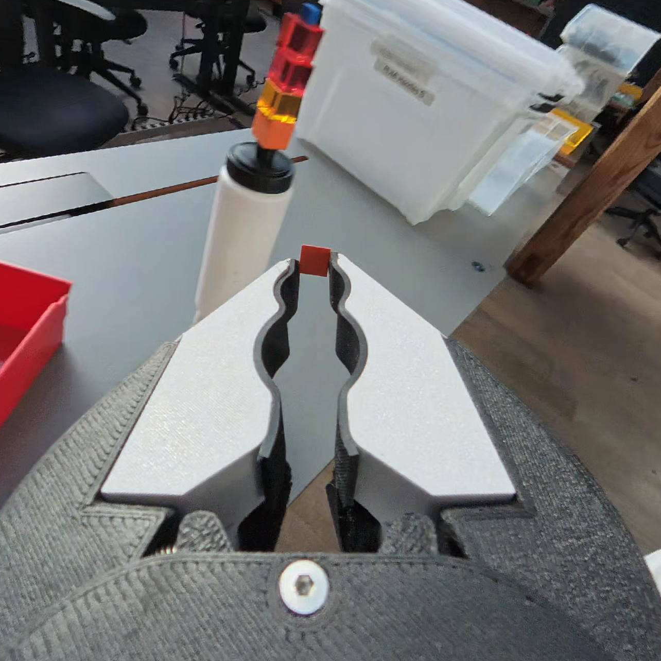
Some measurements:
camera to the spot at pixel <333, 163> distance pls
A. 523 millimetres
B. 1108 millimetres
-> B
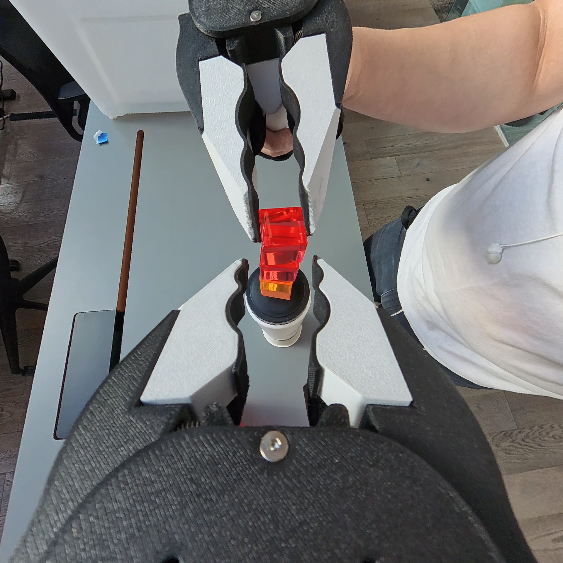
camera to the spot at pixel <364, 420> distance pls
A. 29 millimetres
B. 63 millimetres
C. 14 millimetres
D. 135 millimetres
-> B
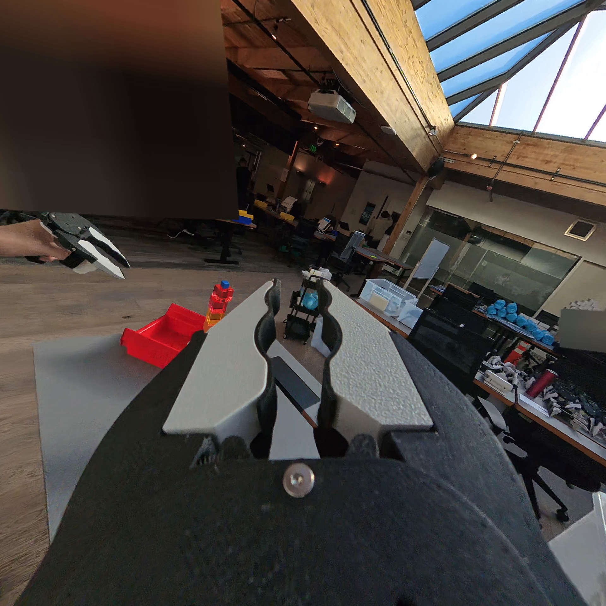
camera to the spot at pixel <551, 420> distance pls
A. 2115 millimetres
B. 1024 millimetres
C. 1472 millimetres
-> C
